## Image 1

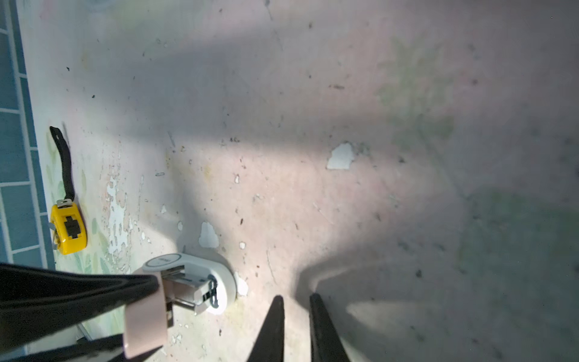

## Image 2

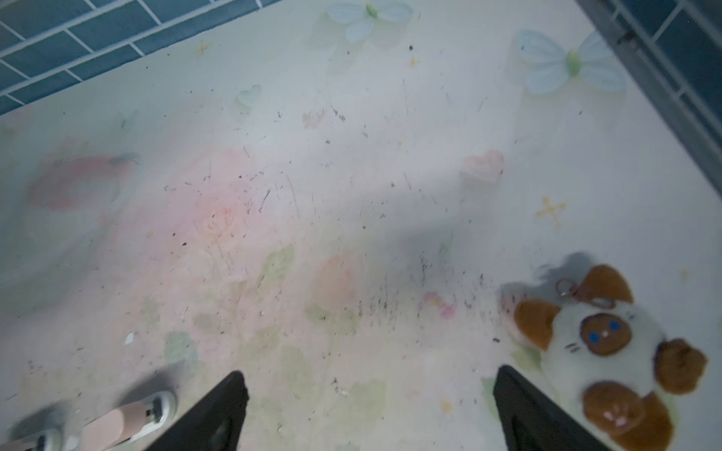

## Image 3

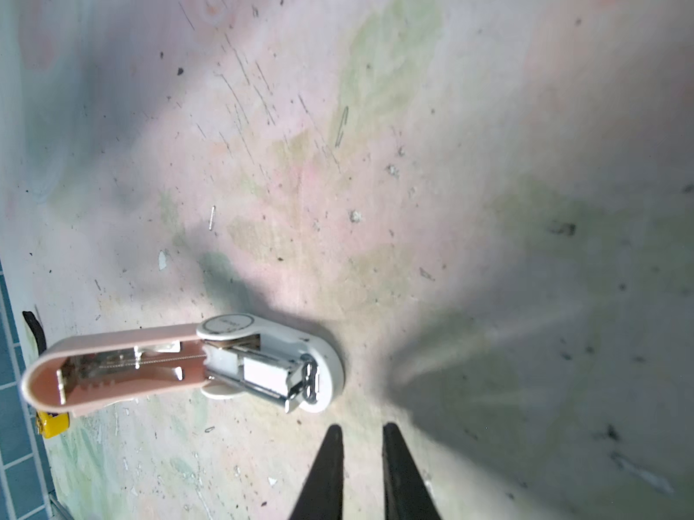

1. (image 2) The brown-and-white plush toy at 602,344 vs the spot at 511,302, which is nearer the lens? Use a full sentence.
Between the spot at 511,302 and the brown-and-white plush toy at 602,344, the nearer to the camera turns out to be the brown-and-white plush toy at 602,344.
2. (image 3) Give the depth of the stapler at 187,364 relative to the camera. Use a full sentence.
Relative to the camera, the stapler at 187,364 sits at a depth of 5.1 in.
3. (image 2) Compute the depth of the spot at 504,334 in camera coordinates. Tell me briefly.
The scene depth at the spot at 504,334 is 7.9 in.
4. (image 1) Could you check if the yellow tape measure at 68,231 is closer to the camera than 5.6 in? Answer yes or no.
No
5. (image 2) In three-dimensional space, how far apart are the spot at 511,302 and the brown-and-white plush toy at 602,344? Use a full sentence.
Taking depth into account, the spot at 511,302 and the brown-and-white plush toy at 602,344 are 2.3 in apart.
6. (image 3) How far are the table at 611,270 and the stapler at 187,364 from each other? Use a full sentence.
A straight line from the table at 611,270 to the stapler at 187,364 would be 5.9 in long.
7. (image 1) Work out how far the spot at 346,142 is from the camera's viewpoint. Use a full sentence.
By my estimate, the spot at 346,142 is 3.2 in from the camera.
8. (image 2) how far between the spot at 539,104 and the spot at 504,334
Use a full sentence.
In the real scene, the spot at 539,104 and the spot at 504,334 are separated by 8.4 in, point to point.
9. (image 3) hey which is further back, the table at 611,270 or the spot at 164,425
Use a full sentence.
From the camera's viewpoint, the farther of the table at 611,270 and the spot at 164,425 is the spot at 164,425.
